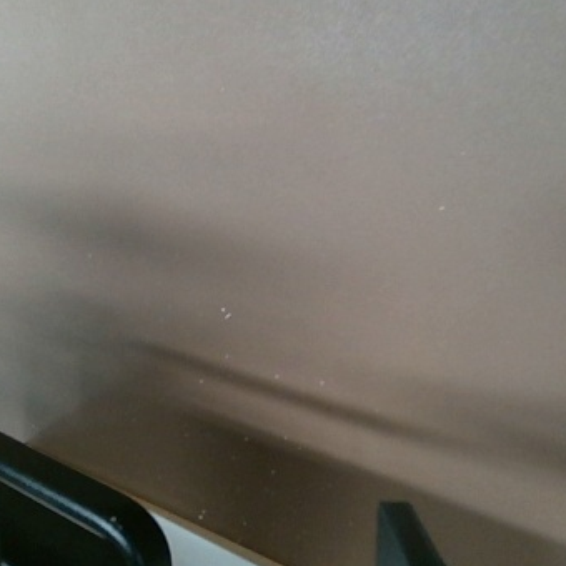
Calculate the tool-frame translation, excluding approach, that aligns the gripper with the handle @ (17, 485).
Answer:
Left: 6.7 cm, down: 2.2 cm.
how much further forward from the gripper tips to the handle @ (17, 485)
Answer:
6.6 cm.
